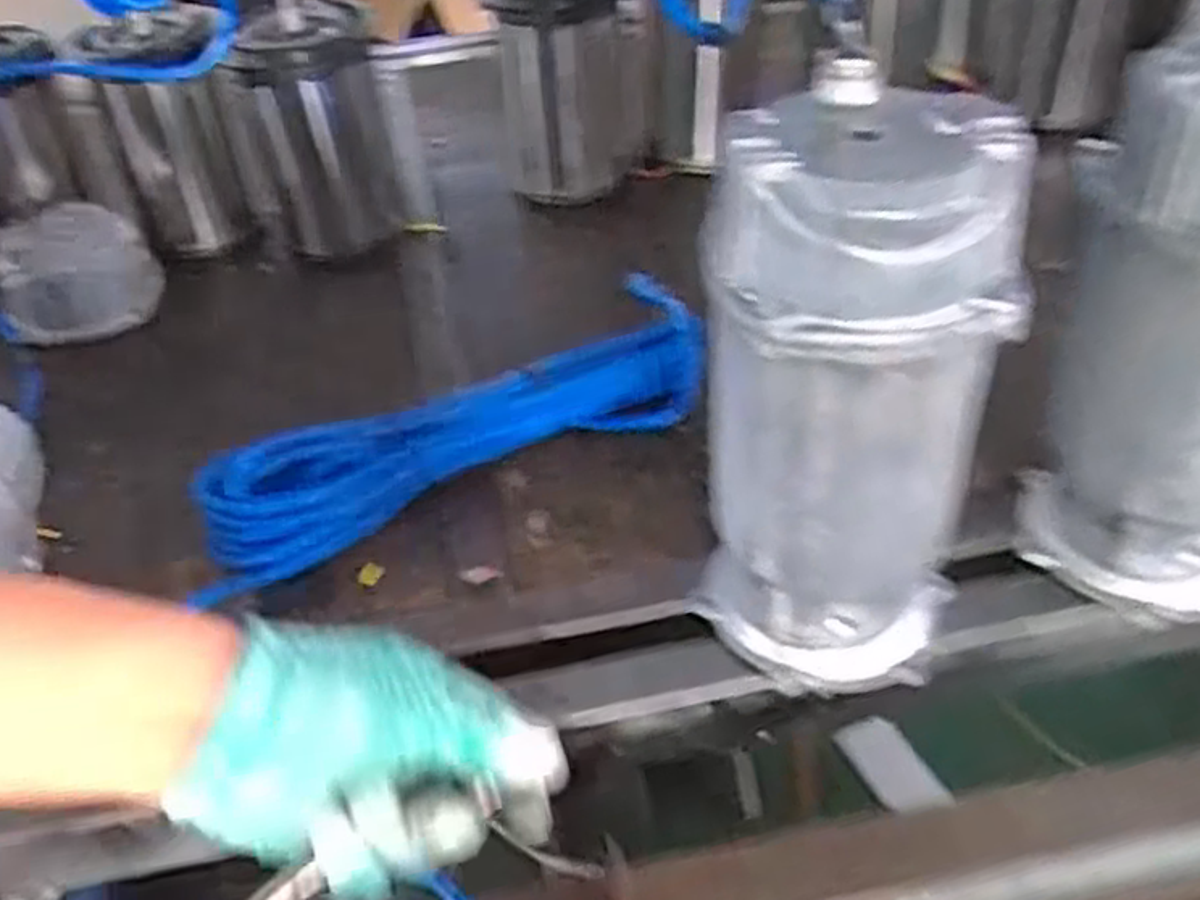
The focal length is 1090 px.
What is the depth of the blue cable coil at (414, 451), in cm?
74.9
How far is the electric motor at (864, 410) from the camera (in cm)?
54.5
